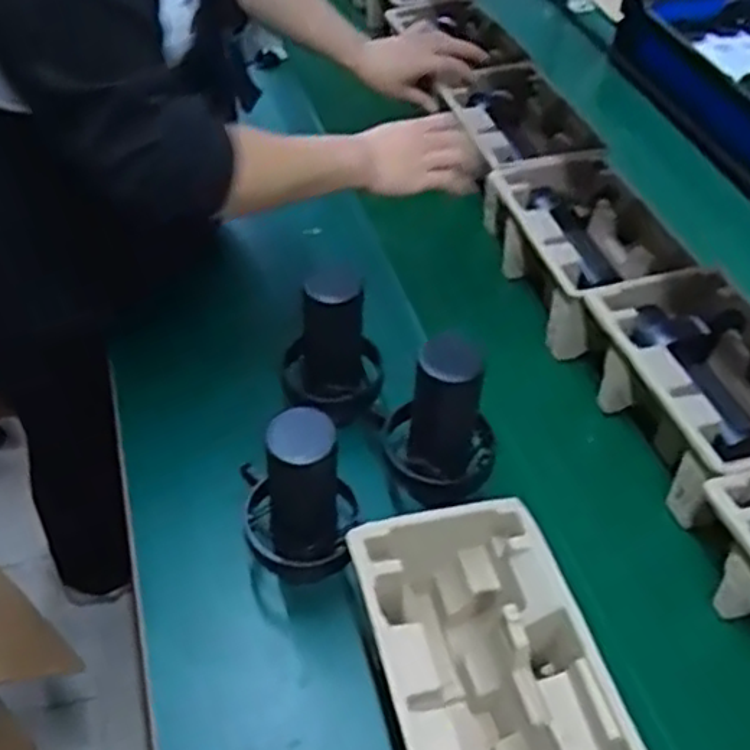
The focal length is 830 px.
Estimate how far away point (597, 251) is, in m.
0.871
